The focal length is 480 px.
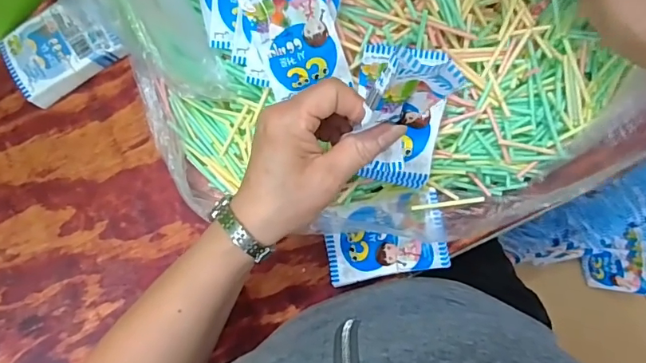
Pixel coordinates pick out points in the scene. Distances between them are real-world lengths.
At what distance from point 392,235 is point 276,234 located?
0.16m

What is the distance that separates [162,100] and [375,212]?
0.22 m

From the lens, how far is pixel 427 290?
0.42 m

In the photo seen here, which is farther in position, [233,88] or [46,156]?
[46,156]

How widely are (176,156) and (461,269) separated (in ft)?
1.04

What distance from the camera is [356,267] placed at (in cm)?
42.5

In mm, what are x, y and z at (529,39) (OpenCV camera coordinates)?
(173, -120, 406)

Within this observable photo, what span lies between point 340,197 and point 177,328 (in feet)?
0.55

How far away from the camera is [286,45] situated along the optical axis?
37.0 centimetres

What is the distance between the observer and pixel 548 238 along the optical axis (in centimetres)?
73.6

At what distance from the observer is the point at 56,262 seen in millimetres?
454

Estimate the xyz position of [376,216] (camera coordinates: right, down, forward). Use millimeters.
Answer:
(47, 30, 426)

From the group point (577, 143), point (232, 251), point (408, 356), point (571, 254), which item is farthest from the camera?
point (571, 254)

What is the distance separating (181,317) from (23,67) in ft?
0.96

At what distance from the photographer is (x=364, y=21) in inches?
15.55

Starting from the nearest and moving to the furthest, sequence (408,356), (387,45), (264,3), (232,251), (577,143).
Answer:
(408,356), (232,251), (264,3), (387,45), (577,143)

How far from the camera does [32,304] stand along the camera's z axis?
455mm

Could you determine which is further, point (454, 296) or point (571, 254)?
point (571, 254)

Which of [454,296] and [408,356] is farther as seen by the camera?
[454,296]

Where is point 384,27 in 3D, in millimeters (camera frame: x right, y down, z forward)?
(51, -129, 395)

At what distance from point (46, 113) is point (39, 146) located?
33 millimetres

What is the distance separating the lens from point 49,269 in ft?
1.49

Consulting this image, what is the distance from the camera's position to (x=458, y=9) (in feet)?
1.27
